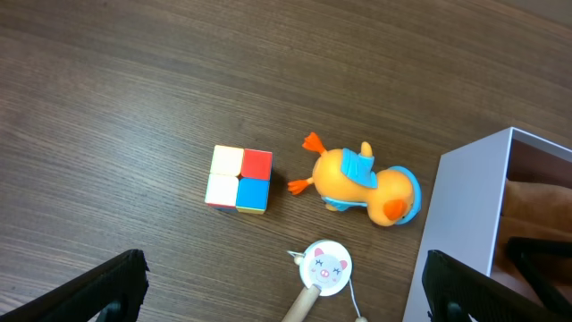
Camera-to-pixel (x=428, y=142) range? Roughly 324 millimetres from the viewpoint.
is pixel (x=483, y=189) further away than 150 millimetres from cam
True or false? True.
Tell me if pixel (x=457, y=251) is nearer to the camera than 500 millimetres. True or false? True.
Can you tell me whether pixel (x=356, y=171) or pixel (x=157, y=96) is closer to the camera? Pixel (x=356, y=171).
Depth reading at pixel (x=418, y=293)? Its depth is about 267 millimetres.
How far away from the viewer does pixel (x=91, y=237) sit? It's about 260 millimetres away.
